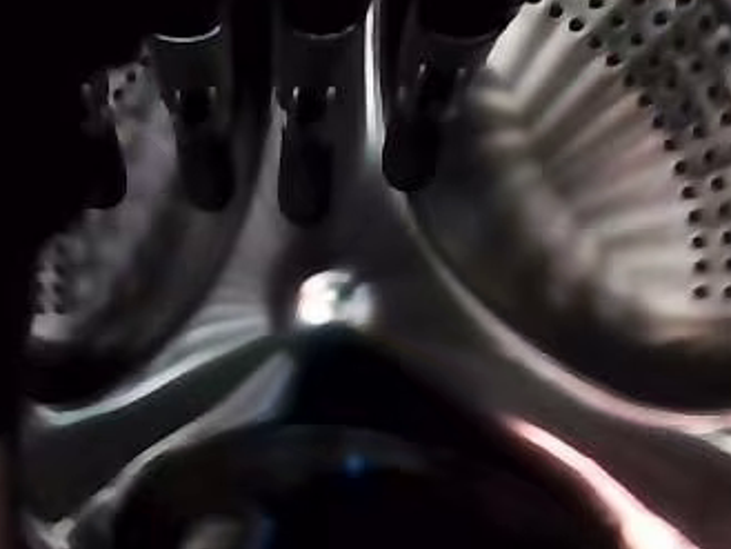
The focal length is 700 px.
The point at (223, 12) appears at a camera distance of 105 mm.
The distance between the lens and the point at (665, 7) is 410 mm.
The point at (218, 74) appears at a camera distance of 128 mm.
